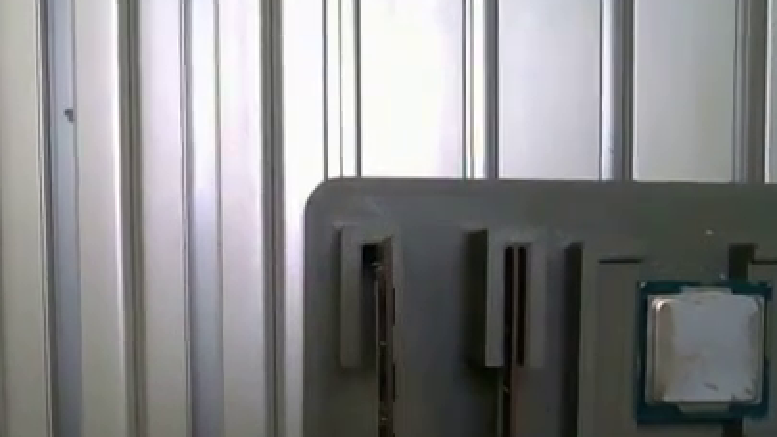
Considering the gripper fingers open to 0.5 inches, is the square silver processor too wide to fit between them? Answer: Yes
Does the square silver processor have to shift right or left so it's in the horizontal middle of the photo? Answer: Left
